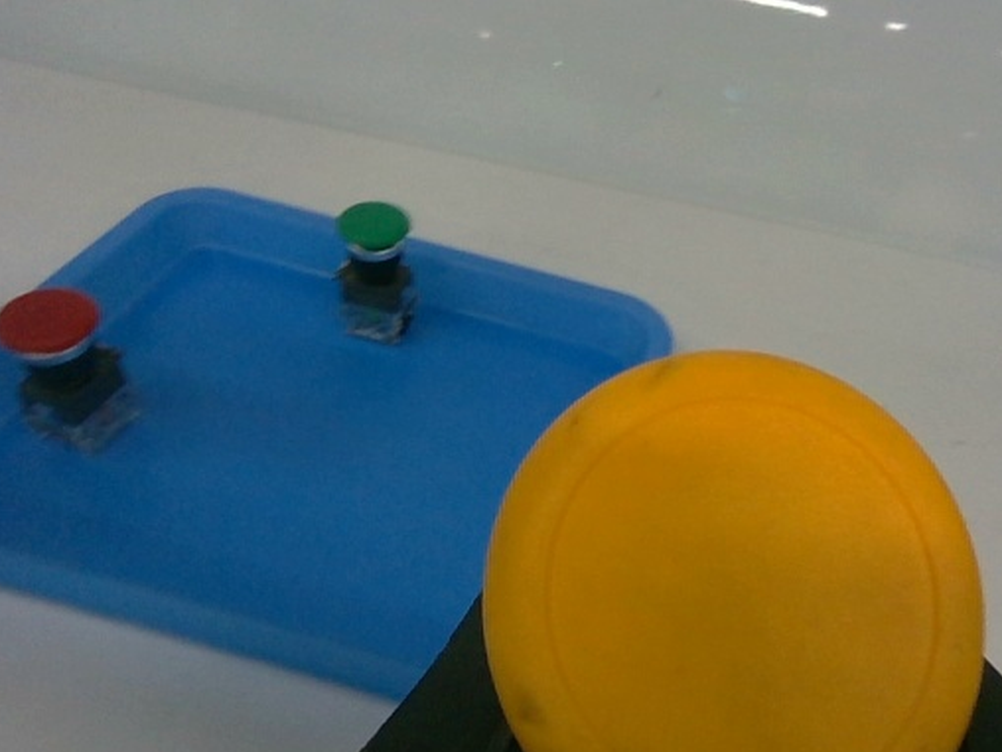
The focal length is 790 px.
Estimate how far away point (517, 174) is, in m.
0.612
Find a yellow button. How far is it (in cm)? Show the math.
Location: (734, 567)
Opposite edges: (486, 569), (979, 569)
Size in the image = 979 - 486 = 493 px
True size ~ 4.2 cm
Depth = focal length * true size / size in the image = 790 * 4.2 / 493 = 6.7 cm
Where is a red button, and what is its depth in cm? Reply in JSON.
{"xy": [48, 324], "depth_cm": 33.0}
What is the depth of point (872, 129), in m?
0.603
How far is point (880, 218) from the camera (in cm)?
63.0
